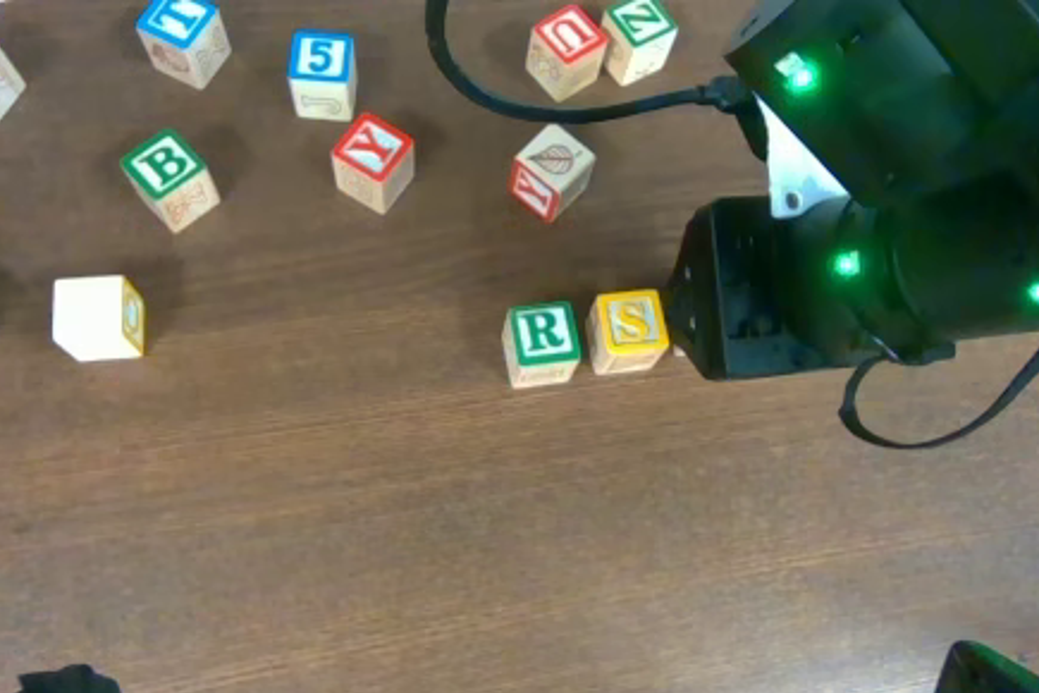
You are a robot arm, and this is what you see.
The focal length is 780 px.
Q: Is the yellow cube seen at [626, 330] more than 1.5 cm wide, edge to edge? True or false?
A: True
Q: Please tell me the depth of the yellow cube seen at [626, 330] as seen from the camera.
A: 36.3 cm
